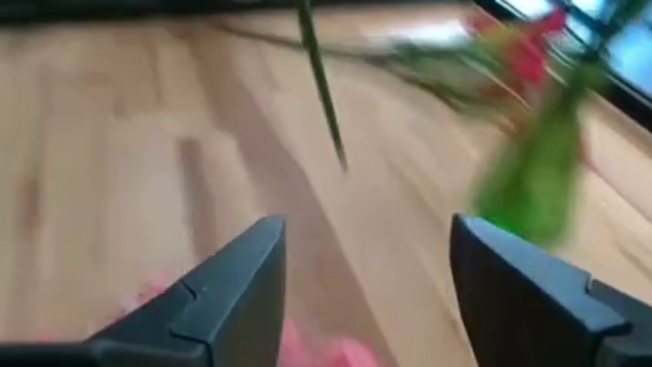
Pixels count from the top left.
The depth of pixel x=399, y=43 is 549mm.
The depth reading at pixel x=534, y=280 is 76mm.
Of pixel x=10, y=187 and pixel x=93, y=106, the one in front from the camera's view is pixel x=10, y=187.
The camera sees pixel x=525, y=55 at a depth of 481mm.
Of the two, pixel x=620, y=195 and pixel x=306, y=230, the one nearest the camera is pixel x=306, y=230.
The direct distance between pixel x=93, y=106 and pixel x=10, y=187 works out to 104mm.
